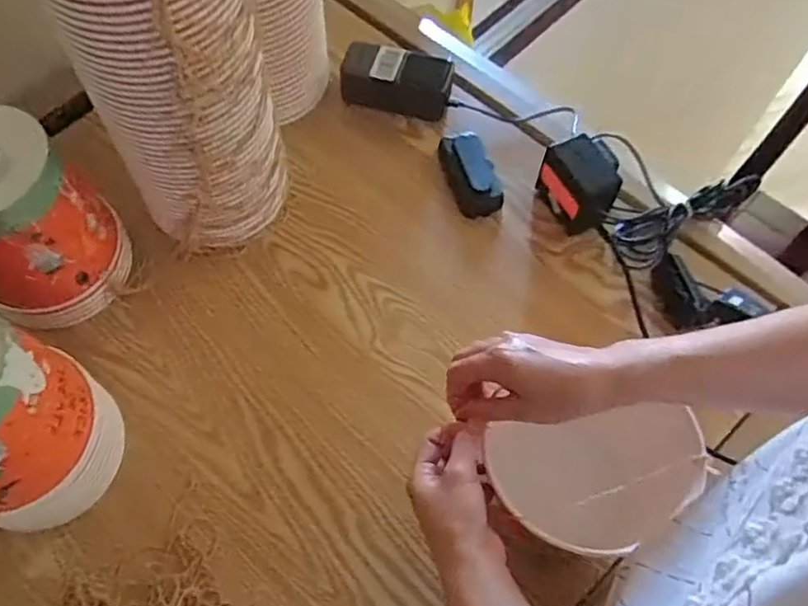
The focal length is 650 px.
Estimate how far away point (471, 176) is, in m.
0.734
